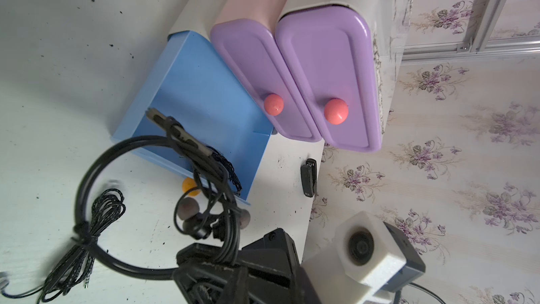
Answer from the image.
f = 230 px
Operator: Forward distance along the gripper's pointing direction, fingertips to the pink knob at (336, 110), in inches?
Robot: 6.0 inches
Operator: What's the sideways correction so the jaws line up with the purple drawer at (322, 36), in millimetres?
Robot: 38 millimetres right
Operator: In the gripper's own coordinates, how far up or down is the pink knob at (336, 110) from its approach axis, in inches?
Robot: 0.8 inches up
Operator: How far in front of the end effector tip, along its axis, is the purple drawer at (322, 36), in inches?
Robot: 4.8 inches
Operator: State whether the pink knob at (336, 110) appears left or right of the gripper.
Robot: right
